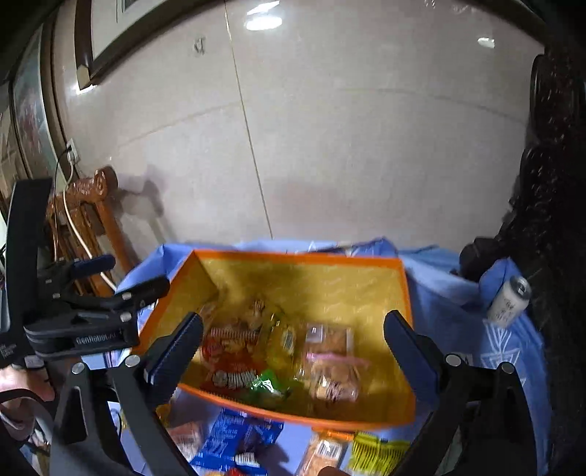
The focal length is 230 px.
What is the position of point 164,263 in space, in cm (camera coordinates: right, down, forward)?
(-31.6, 3.5, 48.5)

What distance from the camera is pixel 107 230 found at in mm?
362

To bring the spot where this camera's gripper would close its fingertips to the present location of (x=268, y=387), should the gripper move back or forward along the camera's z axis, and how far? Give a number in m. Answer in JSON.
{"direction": "forward", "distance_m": 0.125}

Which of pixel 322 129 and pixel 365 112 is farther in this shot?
pixel 322 129

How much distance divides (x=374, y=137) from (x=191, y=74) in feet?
1.086

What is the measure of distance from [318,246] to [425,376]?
14.62 inches

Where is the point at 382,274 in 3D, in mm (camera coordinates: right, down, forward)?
(129, 37, 311)

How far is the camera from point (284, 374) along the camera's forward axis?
275mm

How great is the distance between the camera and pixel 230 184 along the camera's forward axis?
415mm

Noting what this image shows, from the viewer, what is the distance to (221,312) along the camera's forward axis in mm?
386

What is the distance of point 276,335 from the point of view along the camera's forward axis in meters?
0.304

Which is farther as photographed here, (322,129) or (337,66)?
(322,129)

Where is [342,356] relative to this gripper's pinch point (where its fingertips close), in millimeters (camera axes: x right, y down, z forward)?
(61, 98, 127)

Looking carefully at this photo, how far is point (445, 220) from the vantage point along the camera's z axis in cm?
35.5

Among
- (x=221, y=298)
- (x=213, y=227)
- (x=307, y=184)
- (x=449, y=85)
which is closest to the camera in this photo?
(x=449, y=85)

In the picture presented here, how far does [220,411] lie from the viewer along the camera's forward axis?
255 millimetres

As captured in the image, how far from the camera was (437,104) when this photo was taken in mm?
234

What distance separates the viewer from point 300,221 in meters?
0.436

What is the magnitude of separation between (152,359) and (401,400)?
0.229 m

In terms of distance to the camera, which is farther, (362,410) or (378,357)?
(378,357)

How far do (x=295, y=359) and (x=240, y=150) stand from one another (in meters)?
0.349

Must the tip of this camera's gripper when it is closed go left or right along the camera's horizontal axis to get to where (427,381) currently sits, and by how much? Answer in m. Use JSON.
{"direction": "right", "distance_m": 0.047}

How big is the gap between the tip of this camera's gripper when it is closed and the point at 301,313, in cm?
25.9

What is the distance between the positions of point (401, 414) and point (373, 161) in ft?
1.139

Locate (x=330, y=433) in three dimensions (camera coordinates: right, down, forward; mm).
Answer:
(46, 227, 207)

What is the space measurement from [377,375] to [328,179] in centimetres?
32.0

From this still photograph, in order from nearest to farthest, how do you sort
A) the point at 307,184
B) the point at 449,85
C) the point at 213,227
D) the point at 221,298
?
the point at 449,85 < the point at 307,184 < the point at 221,298 < the point at 213,227
